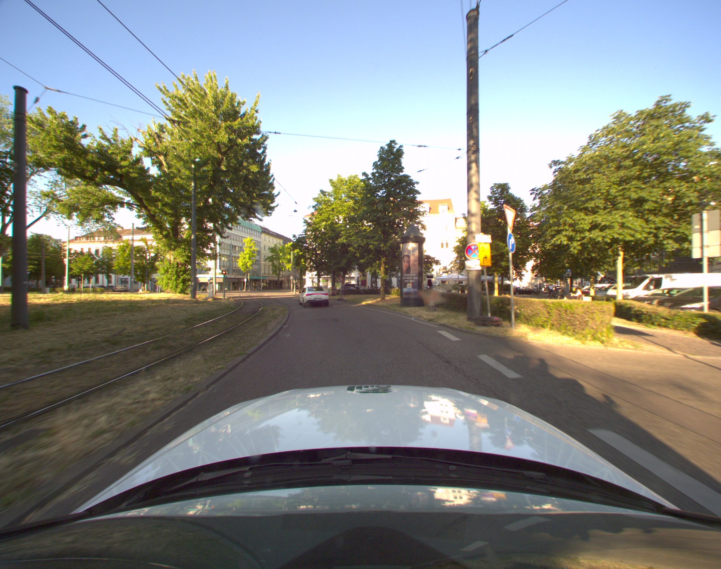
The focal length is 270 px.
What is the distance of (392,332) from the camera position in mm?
8571

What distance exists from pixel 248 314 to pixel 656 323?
16.6 meters

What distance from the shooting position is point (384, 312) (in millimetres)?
14423

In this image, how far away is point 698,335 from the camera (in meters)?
7.27

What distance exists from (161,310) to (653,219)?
73.0 ft

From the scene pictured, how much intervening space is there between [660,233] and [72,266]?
236ft

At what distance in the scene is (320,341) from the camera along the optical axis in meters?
7.48

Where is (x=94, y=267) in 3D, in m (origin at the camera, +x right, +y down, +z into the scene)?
(-55.89, -3.23, 55.68)

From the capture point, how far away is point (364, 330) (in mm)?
9002

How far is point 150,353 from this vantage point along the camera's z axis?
614 cm

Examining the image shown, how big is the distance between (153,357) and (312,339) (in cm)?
363

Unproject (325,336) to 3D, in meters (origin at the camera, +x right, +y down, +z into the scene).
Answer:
(-1.21, 1.62, 8.19)

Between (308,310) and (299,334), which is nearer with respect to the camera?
(299,334)

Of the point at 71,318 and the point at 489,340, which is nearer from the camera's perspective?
the point at 489,340

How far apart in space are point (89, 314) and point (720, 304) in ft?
77.6

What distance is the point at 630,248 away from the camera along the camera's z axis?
48.8ft

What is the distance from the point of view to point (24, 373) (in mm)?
4888

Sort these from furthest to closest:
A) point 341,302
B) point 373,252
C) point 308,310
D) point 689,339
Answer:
1. point 341,302
2. point 373,252
3. point 308,310
4. point 689,339

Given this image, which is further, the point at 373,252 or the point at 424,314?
the point at 373,252

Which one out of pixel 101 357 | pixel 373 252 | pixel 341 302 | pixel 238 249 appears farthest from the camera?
pixel 238 249

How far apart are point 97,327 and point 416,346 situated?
1002 cm

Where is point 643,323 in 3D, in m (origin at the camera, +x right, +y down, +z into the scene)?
(9.32, 1.33, 9.05)

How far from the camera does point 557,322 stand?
7421mm
